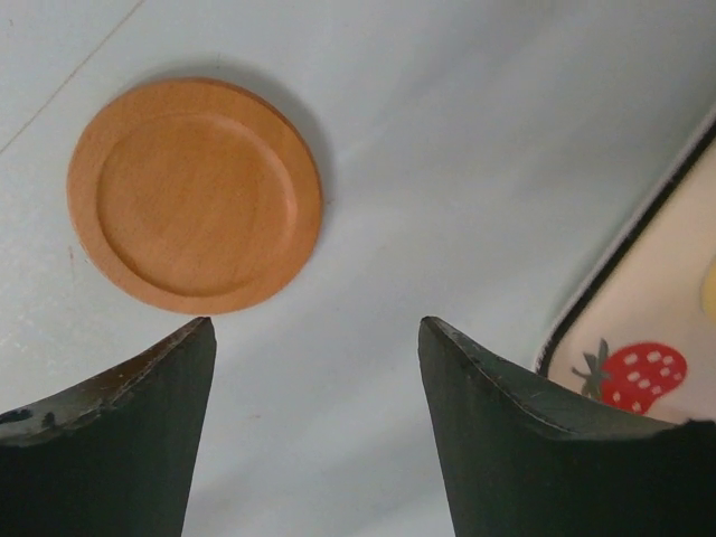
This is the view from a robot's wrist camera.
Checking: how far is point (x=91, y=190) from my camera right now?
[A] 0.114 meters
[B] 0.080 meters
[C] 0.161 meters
C

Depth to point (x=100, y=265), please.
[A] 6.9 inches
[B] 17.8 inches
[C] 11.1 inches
A

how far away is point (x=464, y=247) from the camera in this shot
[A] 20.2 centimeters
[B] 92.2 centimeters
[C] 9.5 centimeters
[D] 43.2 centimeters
A

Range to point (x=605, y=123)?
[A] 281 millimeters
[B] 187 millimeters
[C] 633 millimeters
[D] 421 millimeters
B

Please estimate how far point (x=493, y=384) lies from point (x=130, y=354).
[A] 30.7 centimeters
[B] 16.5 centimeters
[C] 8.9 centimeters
B

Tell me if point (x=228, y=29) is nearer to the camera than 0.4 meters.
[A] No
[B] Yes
B

